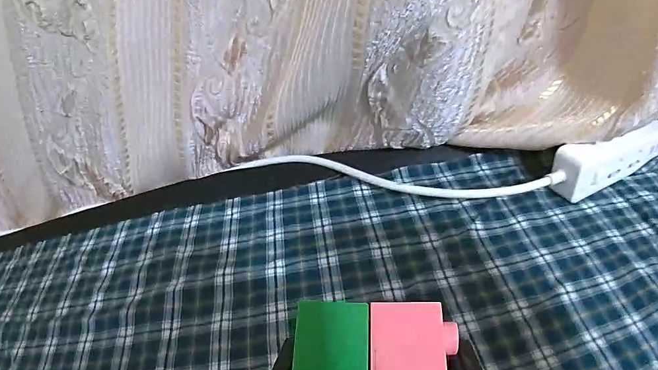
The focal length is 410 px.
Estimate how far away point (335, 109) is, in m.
0.335
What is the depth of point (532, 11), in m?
0.320
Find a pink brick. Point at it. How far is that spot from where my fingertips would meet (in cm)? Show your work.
Where the fingertips would meet: pixel (374, 348), depth: about 13.1 cm
Pink brick: pixel (412, 342), depth: about 9.9 cm
Ahead = object depth - fingertip depth = 9.9 - 13.1 = -3.2 cm
Right of the fingertips: about 0.9 cm
Down from the fingertips: about -1.0 cm
Total distance = sqrt(ahead^2 + right^2 + down^2) = sqrt((-3.2)^2 + 0.9^2 + (-1.0)^2) = 3.5 cm
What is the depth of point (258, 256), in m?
0.294
